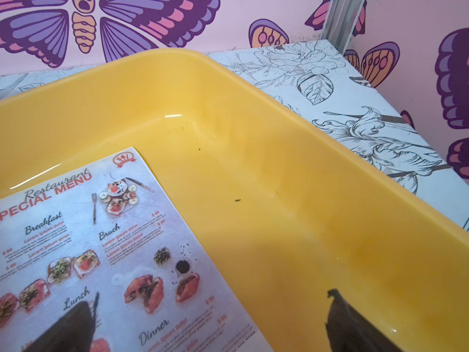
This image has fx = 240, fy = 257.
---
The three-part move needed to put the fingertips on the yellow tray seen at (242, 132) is 2.9 centimeters right, 2.5 centimeters up and 15.1 centimeters forward.
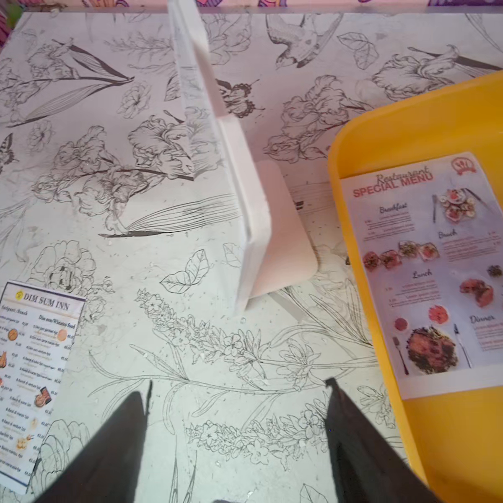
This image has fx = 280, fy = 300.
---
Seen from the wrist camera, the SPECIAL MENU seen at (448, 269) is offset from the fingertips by 20.9 centimeters right.
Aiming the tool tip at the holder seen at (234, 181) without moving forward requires 0.1 centimeters left and 5.7 centimeters up.
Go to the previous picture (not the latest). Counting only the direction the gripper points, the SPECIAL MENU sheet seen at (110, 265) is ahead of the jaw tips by 6.7 centimeters.
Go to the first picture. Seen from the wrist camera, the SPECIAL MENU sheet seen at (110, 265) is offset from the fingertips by 7.3 centimeters left.
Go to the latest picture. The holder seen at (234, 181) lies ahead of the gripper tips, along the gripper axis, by 5.8 centimeters.
